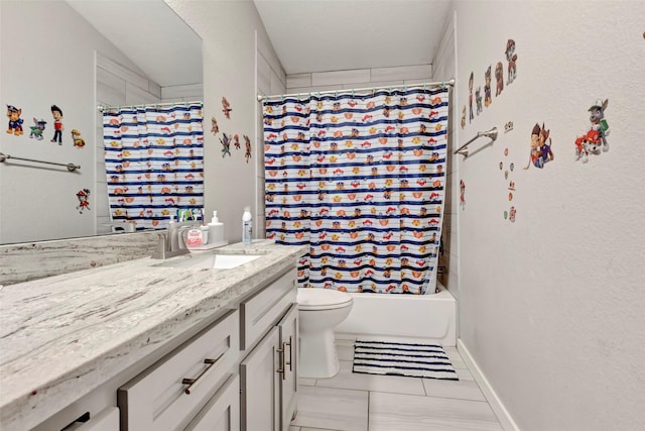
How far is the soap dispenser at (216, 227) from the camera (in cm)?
153.0
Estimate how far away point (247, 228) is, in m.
1.766
